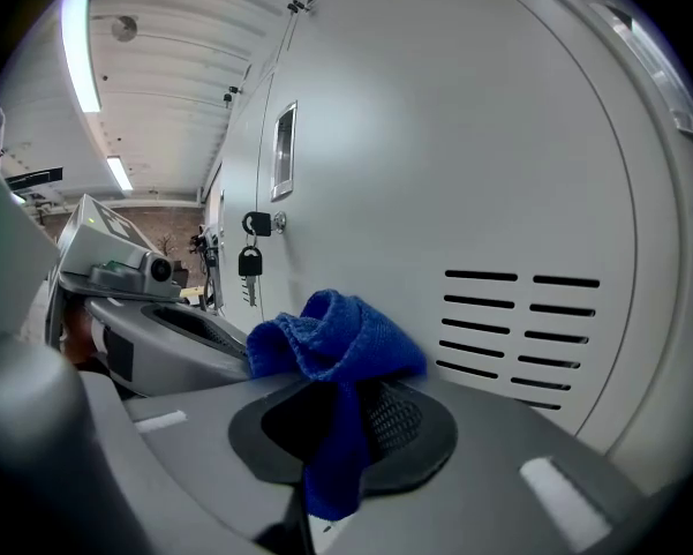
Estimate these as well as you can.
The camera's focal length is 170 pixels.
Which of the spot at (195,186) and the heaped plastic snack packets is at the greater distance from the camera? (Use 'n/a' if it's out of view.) n/a
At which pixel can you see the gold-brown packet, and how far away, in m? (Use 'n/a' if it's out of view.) n/a
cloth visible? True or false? true
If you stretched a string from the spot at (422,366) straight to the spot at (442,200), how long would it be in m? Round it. My estimate is 0.08 m.
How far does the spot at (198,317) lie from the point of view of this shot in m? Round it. I'd say 0.10 m.
